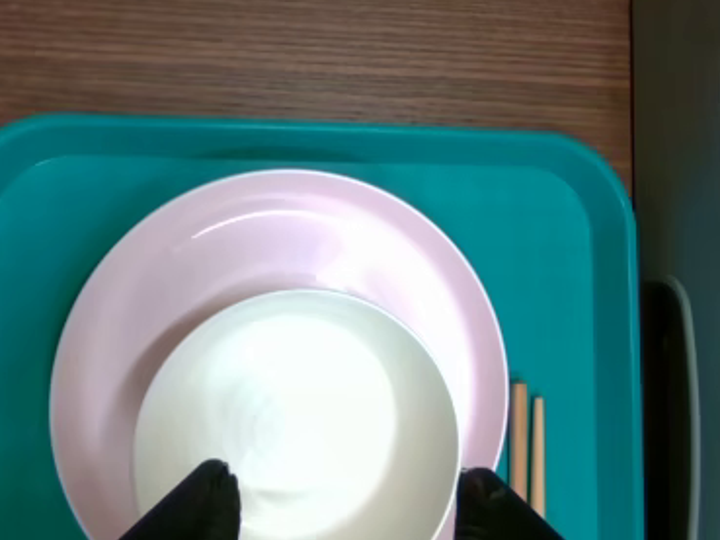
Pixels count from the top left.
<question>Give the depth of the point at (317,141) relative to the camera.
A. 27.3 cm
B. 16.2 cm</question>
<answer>A.</answer>
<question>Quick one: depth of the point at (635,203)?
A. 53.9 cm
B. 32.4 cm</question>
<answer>B.</answer>
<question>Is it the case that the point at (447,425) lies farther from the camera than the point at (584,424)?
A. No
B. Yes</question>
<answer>A.</answer>
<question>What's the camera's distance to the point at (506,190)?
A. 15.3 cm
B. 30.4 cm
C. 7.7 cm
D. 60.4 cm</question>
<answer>B.</answer>
